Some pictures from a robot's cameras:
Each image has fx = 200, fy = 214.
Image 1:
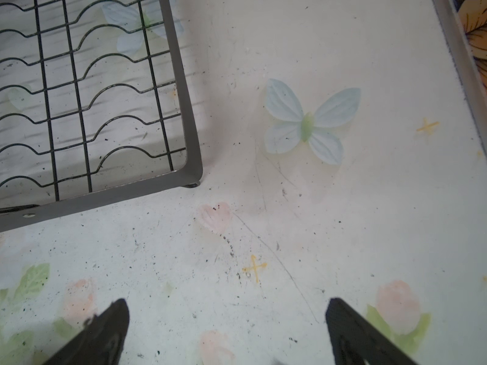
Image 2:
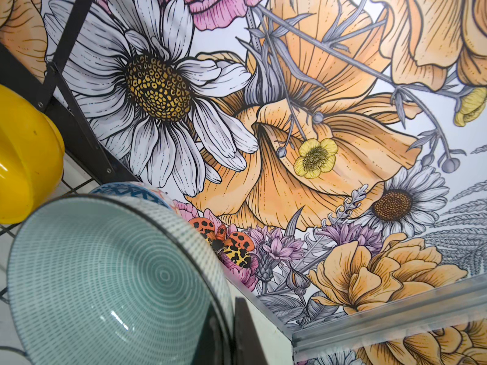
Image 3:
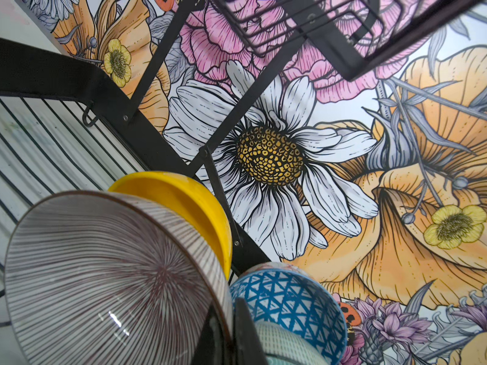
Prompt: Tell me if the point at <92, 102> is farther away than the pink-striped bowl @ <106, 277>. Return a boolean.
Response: True

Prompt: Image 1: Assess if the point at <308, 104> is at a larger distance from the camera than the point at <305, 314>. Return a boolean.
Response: True

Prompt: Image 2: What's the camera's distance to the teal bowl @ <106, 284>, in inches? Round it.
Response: Roughly 5 inches.

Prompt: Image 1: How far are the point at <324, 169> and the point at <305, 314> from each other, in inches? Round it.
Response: Somewhere around 6 inches.

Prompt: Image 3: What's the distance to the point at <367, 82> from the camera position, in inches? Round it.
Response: The point at <367, 82> sits about 10 inches away.

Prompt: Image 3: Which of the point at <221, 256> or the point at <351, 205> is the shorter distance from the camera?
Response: The point at <221, 256> is the nearer one.

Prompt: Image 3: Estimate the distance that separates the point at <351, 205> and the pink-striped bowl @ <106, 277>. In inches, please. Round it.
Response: 12 inches or so.

